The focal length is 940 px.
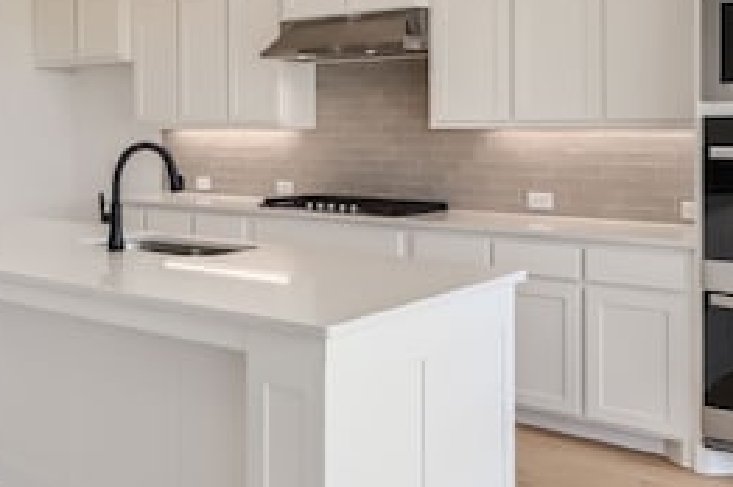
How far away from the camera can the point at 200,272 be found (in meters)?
2.65

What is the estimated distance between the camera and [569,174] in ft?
15.5

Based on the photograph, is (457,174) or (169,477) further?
(457,174)

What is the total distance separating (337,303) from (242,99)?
130 inches

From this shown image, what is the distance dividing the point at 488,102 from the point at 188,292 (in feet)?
8.30

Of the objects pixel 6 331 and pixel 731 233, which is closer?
pixel 6 331

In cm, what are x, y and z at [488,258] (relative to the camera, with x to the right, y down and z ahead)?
(50, 5, 432)

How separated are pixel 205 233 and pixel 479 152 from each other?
58.5 inches

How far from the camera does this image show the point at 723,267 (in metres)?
3.82

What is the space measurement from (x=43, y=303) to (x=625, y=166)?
115 inches

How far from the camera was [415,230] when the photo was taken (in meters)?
4.45

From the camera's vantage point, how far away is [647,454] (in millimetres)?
4136

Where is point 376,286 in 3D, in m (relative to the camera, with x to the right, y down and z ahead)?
(0.01, 0.11, 2.52)

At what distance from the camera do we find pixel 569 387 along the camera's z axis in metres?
4.19

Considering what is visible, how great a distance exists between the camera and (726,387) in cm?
386

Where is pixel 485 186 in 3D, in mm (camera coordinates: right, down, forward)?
(568, -302, 4955)

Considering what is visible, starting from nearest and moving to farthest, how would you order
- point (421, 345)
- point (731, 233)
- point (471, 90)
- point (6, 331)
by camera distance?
point (421, 345) → point (6, 331) → point (731, 233) → point (471, 90)

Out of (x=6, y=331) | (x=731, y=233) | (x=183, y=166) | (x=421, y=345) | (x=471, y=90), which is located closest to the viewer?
(x=421, y=345)

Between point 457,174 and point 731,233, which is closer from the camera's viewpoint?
point 731,233

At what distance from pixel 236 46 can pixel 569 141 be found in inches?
74.9

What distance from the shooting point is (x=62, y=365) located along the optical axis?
9.71 ft

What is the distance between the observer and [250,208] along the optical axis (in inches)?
200

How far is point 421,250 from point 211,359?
6.60ft
